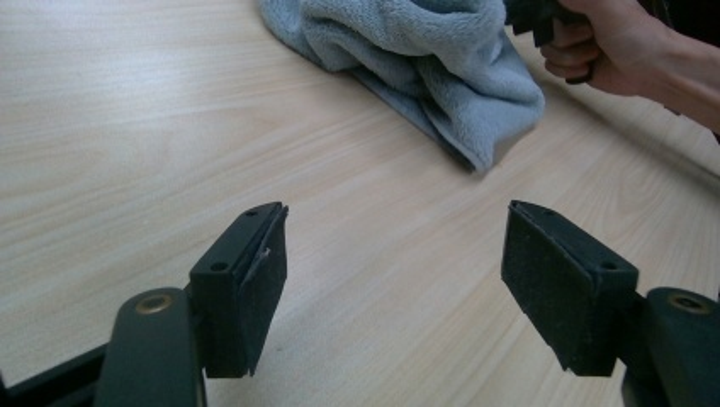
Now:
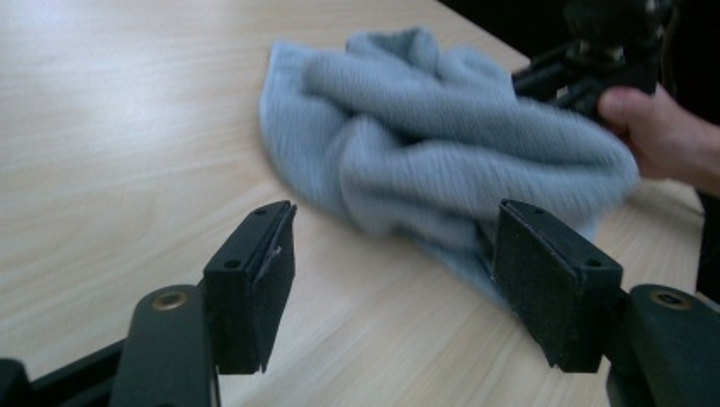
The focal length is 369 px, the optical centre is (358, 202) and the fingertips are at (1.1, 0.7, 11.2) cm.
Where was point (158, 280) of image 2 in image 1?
[175, 215]
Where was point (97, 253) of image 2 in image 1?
[112, 187]
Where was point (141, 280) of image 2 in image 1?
[157, 214]
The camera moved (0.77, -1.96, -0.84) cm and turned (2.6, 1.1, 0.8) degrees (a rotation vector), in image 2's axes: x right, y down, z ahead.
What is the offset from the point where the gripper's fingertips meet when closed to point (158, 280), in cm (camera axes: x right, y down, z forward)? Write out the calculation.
Match in image 1: (175, 215)
Lens distortion: small
Without the rotation = (175, 215) rotated by (-2.6, -1.1, -0.8) degrees = (166, 235)
Disparity in y = 235 - 280 = -45 px
Pixels from centre = 235 - 202 = 33 px
Depth = (focal length × move down - pixels from centre × move ahead) / disparity = (369 × (-1.96) - 33 × (-0.84)) / (-45) = (-723.24 - (-27.72)) / (-45) = -695.52 / (-45) = 15.5 cm
Right of the camera = (x - centre x) × depth / focal length = (158 - 358) × 15.5 / 369 = -8.4 cm
Down from the camera = (y - centre y) × depth / focal length = (280 - 202) × 15.5 / 369 = 3.3 cm
From the fingertips = (right, down, depth) - fingertips = (-8.4, 3.3, 15.5) - (1.1, 0.7, 11.2) = (-9.5, 2.6, 4.3) cm
If I closed now, would that point be between the fingertips? no
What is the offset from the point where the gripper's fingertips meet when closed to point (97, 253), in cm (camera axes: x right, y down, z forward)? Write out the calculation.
Match in image 1: (112, 187)
Lens distortion: small
Without the rotation = (112, 187) rotated by (-2.6, -1.1, -0.8) degrees = (102, 207)
Disparity in y = 207 - 253 = -46 px
Pixels from centre = 207 - 202 = 5 px
Depth = (focal length × move down - pixels from centre × move ahead) / disparity = (369 × (-1.96) - 5 × (-0.84)) / (-46) = (-723.24 - (-4.2)) / (-46) = -719.04 / (-46) = 15.6 cm
Right of the camera ≈ -11.2 cm
Down from the camera ≈ 2.2 cm
From the fingertips = (right, down, depth) - fingertips = (-11.2, 2.2, 15.6) - (1.1, 0.7, 11.2) = (-12.3, 1.5, 4.4) cm
If I closed now, would that point be between the fingertips? no
